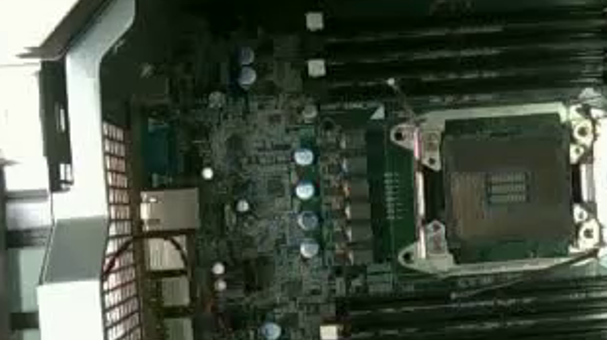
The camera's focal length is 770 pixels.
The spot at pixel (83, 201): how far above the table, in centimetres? 15.0 centimeters.
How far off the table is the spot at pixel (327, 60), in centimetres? 2.3 centimeters.
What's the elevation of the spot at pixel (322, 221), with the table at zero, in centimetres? 1.7 centimeters.
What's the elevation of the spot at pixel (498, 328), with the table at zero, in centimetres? 1.6 centimeters.
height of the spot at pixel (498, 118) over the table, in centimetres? 1.7 centimeters.
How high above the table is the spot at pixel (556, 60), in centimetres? 1.8 centimeters.
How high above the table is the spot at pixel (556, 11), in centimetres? 1.8 centimeters.
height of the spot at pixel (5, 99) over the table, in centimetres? 0.0 centimeters.
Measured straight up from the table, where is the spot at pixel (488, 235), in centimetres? 1.7 centimeters.
